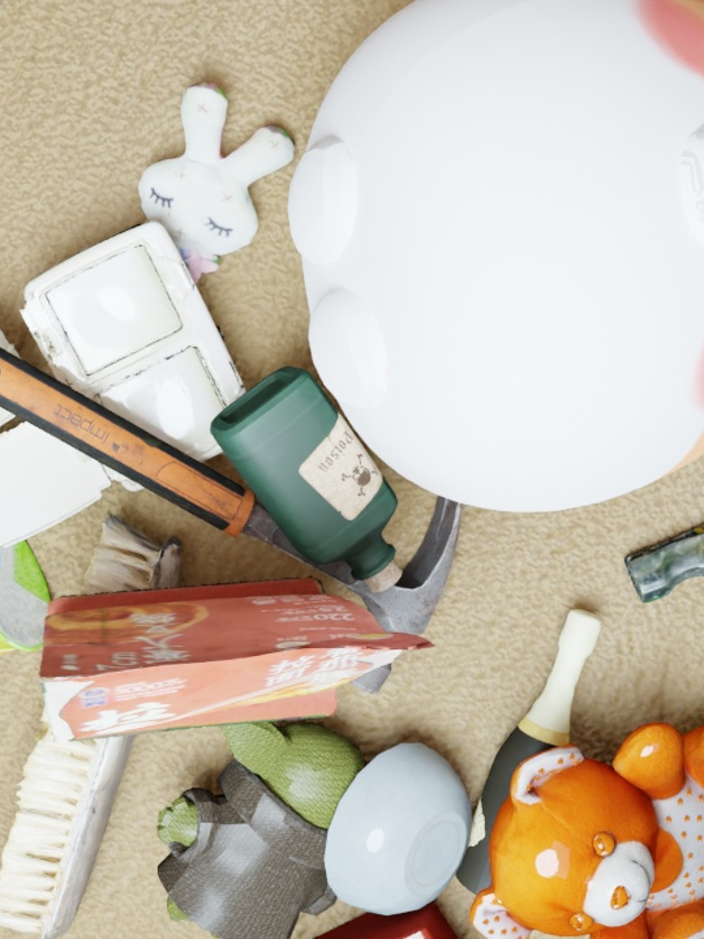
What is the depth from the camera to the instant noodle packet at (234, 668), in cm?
57.9
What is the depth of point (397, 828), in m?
0.696
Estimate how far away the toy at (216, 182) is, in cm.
72.0
